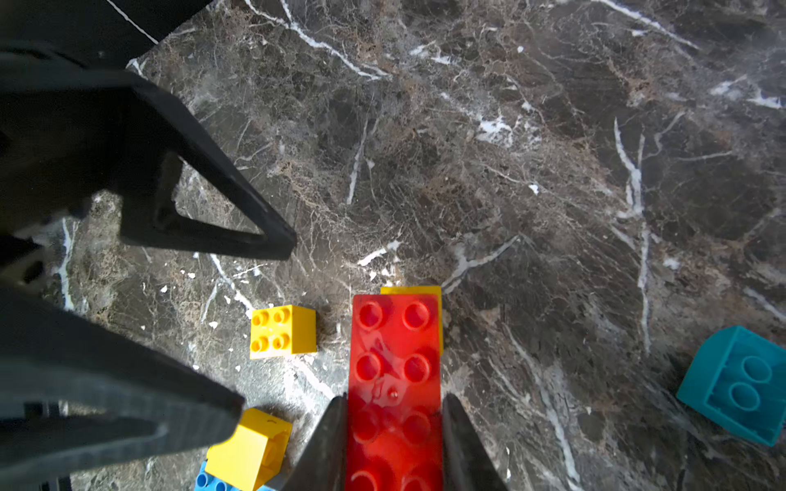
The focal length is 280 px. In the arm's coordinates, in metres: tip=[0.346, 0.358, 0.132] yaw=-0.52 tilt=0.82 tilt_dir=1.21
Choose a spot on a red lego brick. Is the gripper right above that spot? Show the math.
Red lego brick: pixel (394, 442)
Going straight down, the gripper lands at: (390, 409)
Gap right in the picture ≈ 0.002 m
Gap up in the picture ≈ -0.007 m
Picture right, in the arm's axes = (cos(yaw), sin(yaw)) = (cos(-0.52), sin(-0.52)) = (0.868, -0.497)
Picture up, in the arm's axes = (-sin(yaw), cos(yaw)) = (0.497, 0.868)
Move = gap right × picture right + gap up × picture up = 0.002 × (0.868, -0.497) + (-0.007) × (0.497, 0.868) = (-0.002, -0.007) m
Goal = tip + move = (0.346, 0.358) + (-0.002, -0.007) = (0.344, 0.351) m
Distance to move = √((-0.002)² + (-0.007)²) = 0.007 m
Lined up (within 0.02 m)? 0.007 < 0.02, so yes
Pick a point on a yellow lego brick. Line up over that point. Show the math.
Yellow lego brick: pixel (282, 326)
Going straight down, the gripper lands at: (390, 409)
Gap right in the picture ≈ -0.090 m
Gap up in the picture ≈ 0.035 m
Picture right, in the arm's axes = (cos(yaw), sin(yaw)) = (cos(-0.52), sin(-0.52)) = (0.868, -0.497)
Picture up, in the arm's axes = (-sin(yaw), cos(yaw)) = (0.497, 0.868)
Move = gap right × picture right + gap up × picture up = -0.090 × (0.868, -0.497) + 0.035 × (0.497, 0.868) = (-0.061, 0.075) m
Goal = tip + move = (0.346, 0.358) + (-0.061, 0.075) = (0.285, 0.433) m
Distance to move = √((-0.061)² + 0.075²) = 0.097 m
Lined up before moving (within 0.02 m)? 0.097 ≥ 0.02, so no
